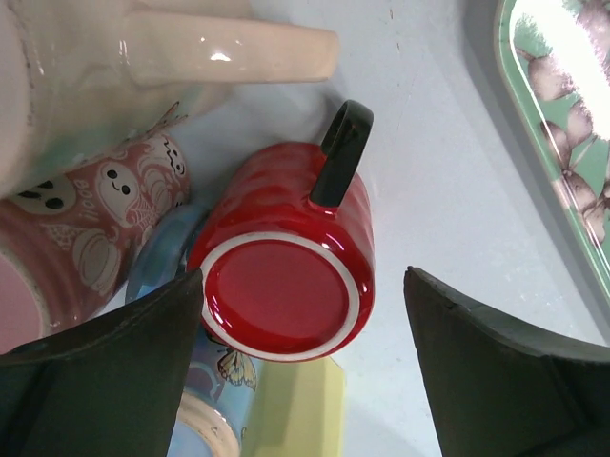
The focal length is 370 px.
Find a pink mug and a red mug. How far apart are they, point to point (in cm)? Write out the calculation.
Pink mug: pixel (74, 230), depth: about 13.2 cm
Red mug: pixel (282, 251), depth: about 14.5 cm
Gap in the image plane: about 7.4 cm
Depth gap = 14.5 - 13.2 = 1.3 cm
Straight-line distance = sqrt(gap in the image plane^2 + depth gap^2) = sqrt(7.4^2 + 1.3^2) = 7.5 cm
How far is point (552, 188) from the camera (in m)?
0.21
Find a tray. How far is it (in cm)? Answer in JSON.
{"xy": [551, 42], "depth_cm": 17.3}
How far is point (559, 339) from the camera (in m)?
0.08
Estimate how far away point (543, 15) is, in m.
0.17
